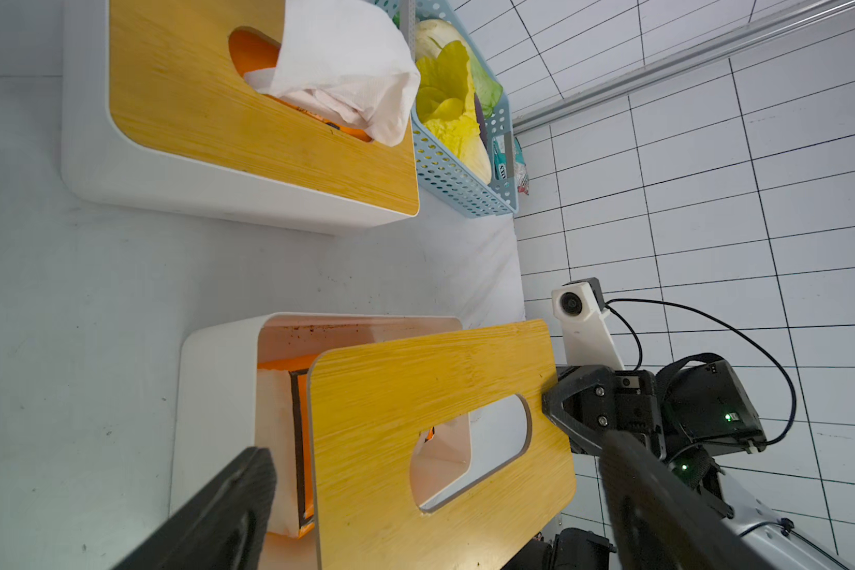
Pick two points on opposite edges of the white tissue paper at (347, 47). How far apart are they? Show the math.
True size ~ 6.8 cm
Opposite edges: (320, 115), (367, 2)
Apparent size = sqrt((367 - 320)**2 + (115 - 2)**2) = 122 px
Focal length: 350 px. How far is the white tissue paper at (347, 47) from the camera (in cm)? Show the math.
Depth = focal length * true size / apparent size = 350 * 6.8 / 122 = 19.5 cm
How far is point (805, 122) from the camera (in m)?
0.593
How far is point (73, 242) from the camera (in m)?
0.190
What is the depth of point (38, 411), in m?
0.171
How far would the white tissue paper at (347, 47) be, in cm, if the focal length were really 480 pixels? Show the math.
Depth = focal length * true size / apparent size = 480 * 6.8 / 122 = 26.8 cm
